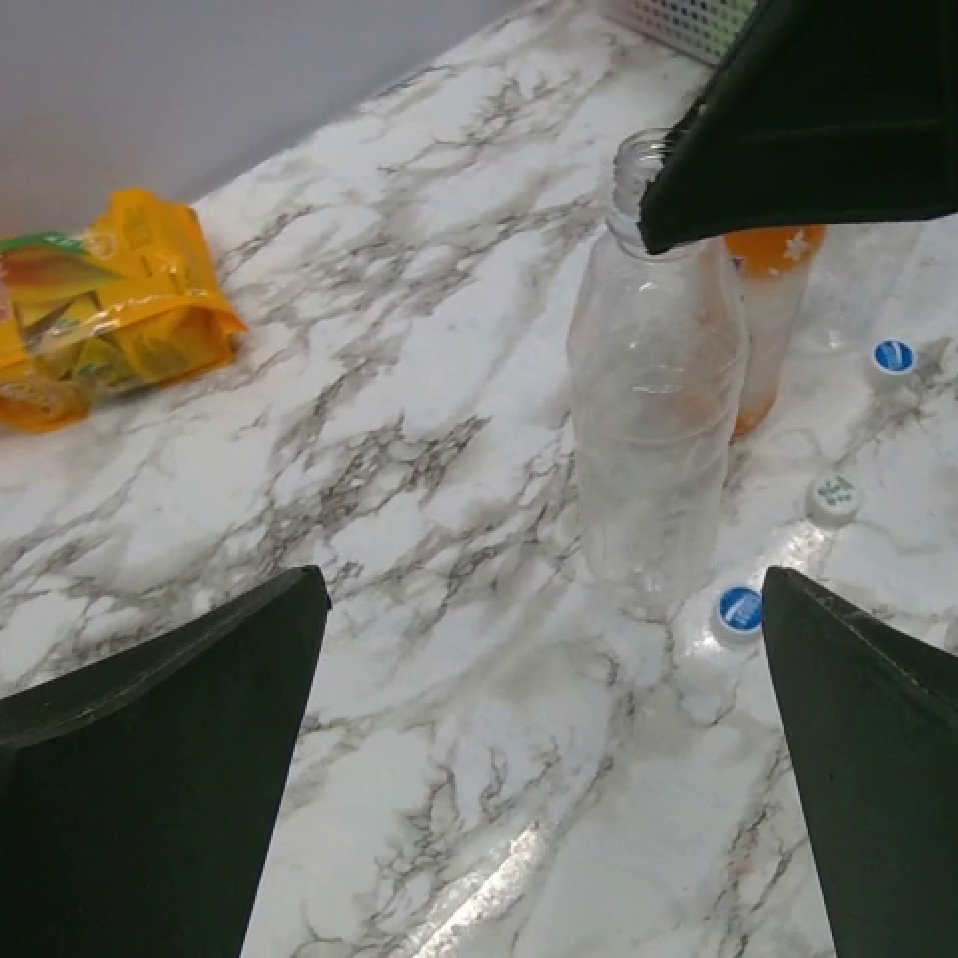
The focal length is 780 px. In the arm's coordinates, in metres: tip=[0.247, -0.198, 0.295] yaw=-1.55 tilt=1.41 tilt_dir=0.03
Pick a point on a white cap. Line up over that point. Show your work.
White cap: at (833, 497)
Spot straight below the gripper: (592, 810)
Gap right in the image ~ 0.141 m
Gap up in the image ~ 0.166 m
Image right, in the arm's axes = (cos(yaw), sin(yaw)) = (cos(-1.55), sin(-1.55)) = (0.021, -1.000)
Image up, in the arm's axes = (-sin(yaw), cos(yaw)) = (1.000, 0.021)
Move = gap right * image right + gap up * image up = 0.141 * (0.021, -1.000) + 0.166 * (1.000, 0.021) = (0.169, -0.138) m
Target = tip + move = (0.247, -0.198) + (0.169, -0.138) = (0.416, -0.336) m
Length of the move = sqrt(0.169**2 + (-0.138)**2) = 0.218 m
Lined up already (within 0.02 m)? 0.218 >= 0.02, so no
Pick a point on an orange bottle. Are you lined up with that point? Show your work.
Orange bottle: at (775, 258)
Spot straight below the gripper: (592, 810)
Gap right in the image ~ 0.088 m
Gap up in the image ~ 0.202 m
Image right, in the arm's axes = (cos(yaw), sin(yaw)) = (cos(-1.55), sin(-1.55)) = (0.021, -1.000)
Image up, in the arm's axes = (-sin(yaw), cos(yaw)) = (1.000, 0.021)
Move = gap right * image right + gap up * image up = 0.088 * (0.021, -1.000) + 0.202 * (1.000, 0.021) = (0.204, -0.084) m
Target = tip + move = (0.247, -0.198) + (0.204, -0.084) = (0.451, -0.282) m
Length of the move = sqrt(0.204**2 + (-0.084)**2) = 0.221 m
Lined up (within 0.02 m)? 0.221 >= 0.02, so no
